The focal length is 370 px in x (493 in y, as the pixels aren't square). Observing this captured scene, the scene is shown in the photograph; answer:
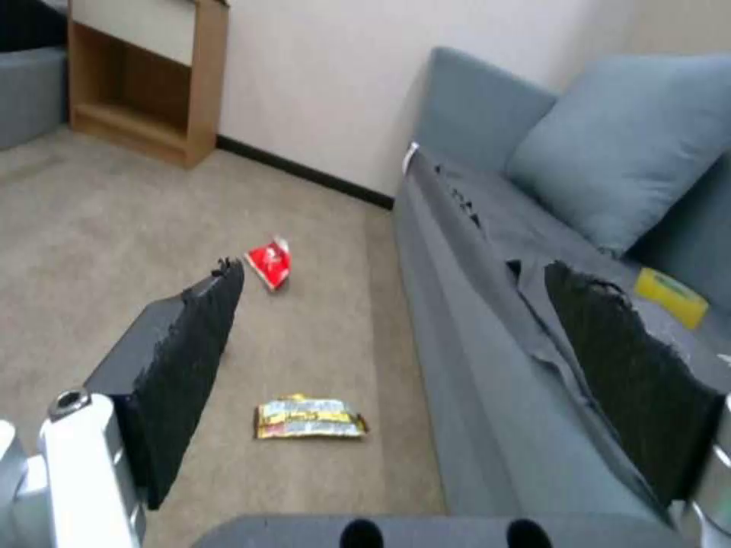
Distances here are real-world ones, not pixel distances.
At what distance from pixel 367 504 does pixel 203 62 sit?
4.162ft

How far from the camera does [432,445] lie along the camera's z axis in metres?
0.741

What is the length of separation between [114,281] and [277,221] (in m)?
0.559

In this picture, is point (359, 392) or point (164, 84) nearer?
point (359, 392)

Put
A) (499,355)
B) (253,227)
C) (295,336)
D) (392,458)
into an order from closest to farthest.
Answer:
1. (499,355)
2. (392,458)
3. (295,336)
4. (253,227)

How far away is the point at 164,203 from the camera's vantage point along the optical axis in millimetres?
1119

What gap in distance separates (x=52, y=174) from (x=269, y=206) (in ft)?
2.015

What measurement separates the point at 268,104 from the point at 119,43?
57.5 cm

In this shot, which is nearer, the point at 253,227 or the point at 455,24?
the point at 253,227

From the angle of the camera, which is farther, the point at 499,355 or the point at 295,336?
the point at 295,336

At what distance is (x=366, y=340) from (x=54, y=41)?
1.278 m

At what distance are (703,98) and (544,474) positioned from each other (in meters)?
0.917

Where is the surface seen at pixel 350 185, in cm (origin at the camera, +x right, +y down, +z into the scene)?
(-7.9, -32.0, 173.3)

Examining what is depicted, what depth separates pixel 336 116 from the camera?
1.629m

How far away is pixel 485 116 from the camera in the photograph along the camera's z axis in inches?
58.68

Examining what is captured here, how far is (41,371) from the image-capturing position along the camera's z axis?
584mm

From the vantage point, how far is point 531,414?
438mm

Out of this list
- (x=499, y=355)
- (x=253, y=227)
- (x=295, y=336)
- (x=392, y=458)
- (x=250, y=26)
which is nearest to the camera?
(x=499, y=355)

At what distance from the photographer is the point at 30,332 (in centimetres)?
63.1

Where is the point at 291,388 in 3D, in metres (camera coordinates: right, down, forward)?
(-0.151, 0.166, 0.734)

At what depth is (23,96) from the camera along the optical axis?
1.075m

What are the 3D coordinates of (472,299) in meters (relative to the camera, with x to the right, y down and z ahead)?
(0.185, 0.030, 0.655)

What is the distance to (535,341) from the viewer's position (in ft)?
1.544
